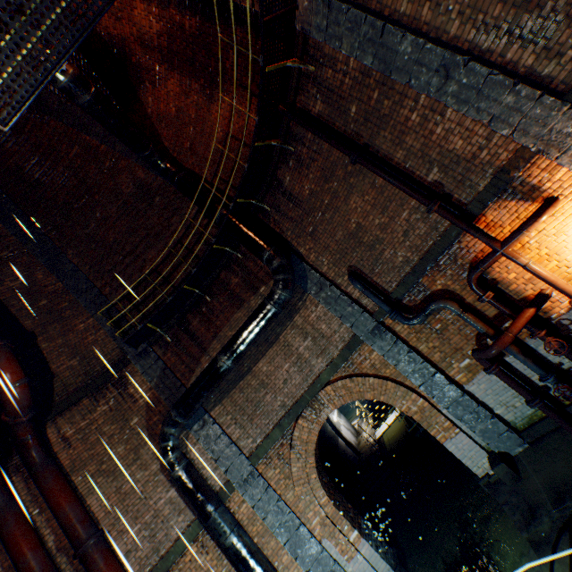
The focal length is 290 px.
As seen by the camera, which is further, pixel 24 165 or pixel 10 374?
pixel 24 165

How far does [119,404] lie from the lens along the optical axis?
8.65 meters

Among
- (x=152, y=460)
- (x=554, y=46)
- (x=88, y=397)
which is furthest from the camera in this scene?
(x=88, y=397)

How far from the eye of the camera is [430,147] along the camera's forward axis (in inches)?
223

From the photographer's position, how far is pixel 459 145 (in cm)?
530

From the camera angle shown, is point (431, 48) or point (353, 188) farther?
point (353, 188)

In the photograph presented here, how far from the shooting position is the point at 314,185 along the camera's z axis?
25.7ft

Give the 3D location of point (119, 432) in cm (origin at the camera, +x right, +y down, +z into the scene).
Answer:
(-480, 421, 824)

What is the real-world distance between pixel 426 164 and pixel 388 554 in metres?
9.94

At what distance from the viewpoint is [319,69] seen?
6.27 metres

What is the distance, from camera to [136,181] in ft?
32.4

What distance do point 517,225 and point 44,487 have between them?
38.0 feet

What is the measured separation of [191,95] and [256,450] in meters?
10.5

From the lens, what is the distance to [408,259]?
7.05m

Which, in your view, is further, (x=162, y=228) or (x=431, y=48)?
(x=162, y=228)

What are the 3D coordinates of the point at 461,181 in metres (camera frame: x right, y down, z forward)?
(3.46, -2.05, 5.63)

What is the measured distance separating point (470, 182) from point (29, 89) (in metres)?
7.06

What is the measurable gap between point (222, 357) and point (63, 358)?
546cm

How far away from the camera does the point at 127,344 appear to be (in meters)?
9.38

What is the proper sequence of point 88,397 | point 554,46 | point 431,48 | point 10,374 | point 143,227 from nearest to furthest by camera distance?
point 554,46 → point 431,48 → point 10,374 → point 88,397 → point 143,227

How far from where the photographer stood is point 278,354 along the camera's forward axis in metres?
9.01

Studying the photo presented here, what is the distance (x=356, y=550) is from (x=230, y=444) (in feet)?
13.7

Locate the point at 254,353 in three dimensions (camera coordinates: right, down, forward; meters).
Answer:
(-1.02, 2.17, 9.19)
